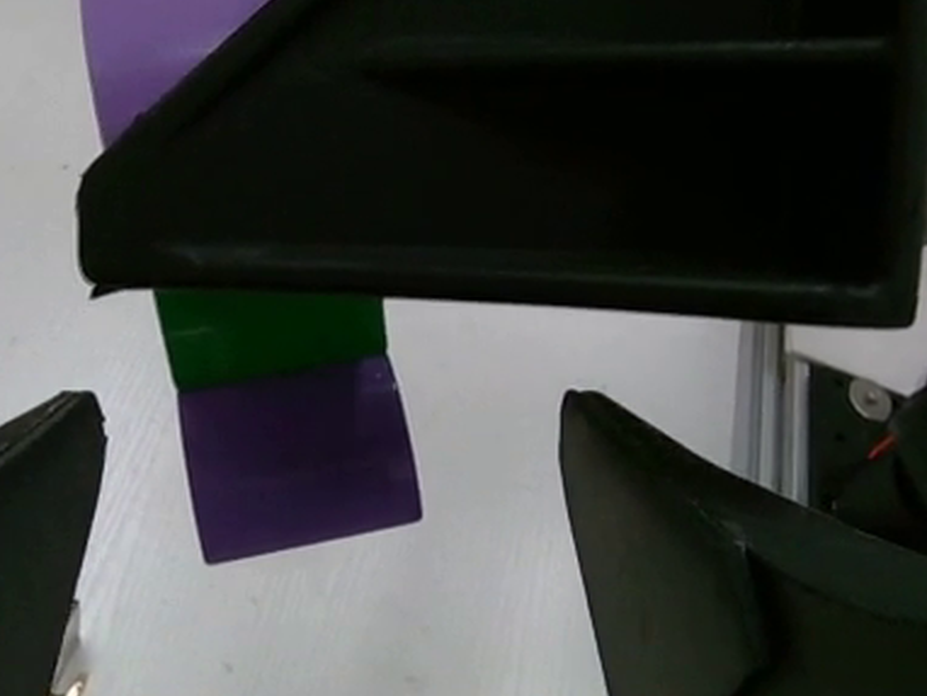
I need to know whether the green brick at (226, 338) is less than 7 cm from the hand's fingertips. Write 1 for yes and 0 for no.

1

